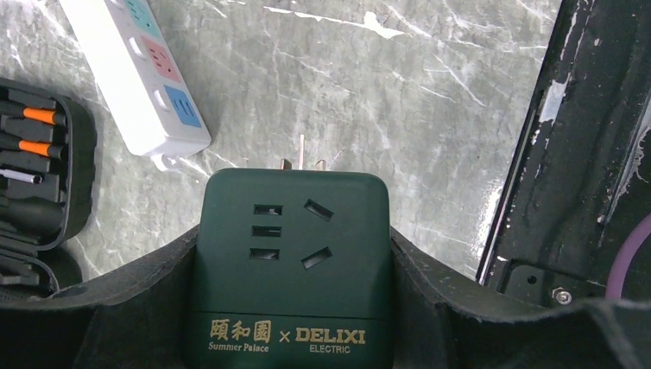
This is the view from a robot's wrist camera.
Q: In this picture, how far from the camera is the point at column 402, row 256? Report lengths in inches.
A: ~4.1 in
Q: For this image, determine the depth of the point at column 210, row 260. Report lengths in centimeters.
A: ~10.1 cm
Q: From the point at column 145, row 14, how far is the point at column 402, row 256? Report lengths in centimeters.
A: ~30.7 cm
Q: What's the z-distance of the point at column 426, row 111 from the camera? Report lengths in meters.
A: ~0.288 m
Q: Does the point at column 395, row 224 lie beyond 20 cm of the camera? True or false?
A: true
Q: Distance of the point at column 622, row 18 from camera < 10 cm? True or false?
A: false
